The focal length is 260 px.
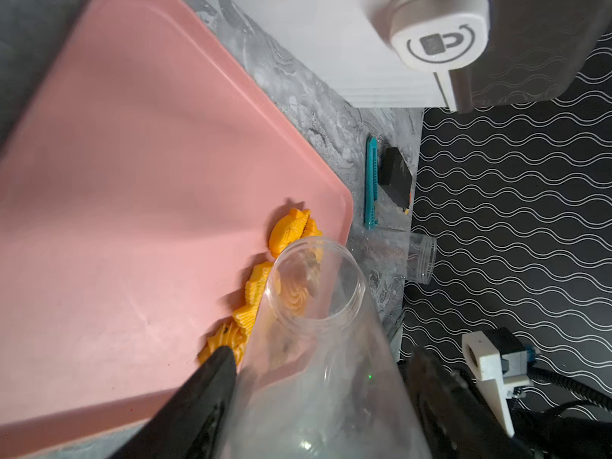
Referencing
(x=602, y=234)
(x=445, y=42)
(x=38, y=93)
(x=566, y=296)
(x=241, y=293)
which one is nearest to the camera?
(x=38, y=93)

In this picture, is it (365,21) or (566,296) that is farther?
(566,296)

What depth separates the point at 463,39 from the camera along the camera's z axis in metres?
0.133

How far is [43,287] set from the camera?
0.415 ft

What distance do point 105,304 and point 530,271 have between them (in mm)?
807

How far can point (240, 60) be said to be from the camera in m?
0.191

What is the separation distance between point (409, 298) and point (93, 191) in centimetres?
81.8

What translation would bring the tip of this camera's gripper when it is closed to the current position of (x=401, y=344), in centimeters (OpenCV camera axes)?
(30.2, 29.7, 72.4)

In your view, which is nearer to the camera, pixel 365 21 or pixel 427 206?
pixel 365 21

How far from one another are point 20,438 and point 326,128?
302 millimetres

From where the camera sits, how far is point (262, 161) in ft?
0.724

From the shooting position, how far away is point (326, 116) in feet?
0.961

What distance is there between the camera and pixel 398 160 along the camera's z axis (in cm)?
44.8

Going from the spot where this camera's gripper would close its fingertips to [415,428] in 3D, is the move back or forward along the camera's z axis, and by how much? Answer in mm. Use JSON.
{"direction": "back", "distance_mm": 28}

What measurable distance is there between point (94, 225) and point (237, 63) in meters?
0.127

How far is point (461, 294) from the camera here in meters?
0.703

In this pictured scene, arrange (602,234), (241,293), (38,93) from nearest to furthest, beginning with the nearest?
1. (38,93)
2. (241,293)
3. (602,234)

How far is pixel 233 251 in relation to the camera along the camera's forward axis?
211mm

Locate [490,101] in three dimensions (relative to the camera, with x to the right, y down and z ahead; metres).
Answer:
(0.174, -0.113, 0.225)

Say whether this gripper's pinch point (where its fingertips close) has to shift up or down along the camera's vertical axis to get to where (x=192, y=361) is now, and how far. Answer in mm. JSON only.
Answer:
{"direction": "down", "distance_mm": 44}

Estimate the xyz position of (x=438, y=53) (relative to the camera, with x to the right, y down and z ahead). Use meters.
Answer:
(0.081, -0.100, 0.147)

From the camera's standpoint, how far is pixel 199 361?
0.203 metres

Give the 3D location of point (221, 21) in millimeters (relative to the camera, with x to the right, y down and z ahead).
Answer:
(-57, -133, 174)

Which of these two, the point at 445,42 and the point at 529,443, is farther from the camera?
the point at 529,443

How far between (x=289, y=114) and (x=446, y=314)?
73.2 centimetres

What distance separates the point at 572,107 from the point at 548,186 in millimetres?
166

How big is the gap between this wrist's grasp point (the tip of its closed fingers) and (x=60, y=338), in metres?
0.130
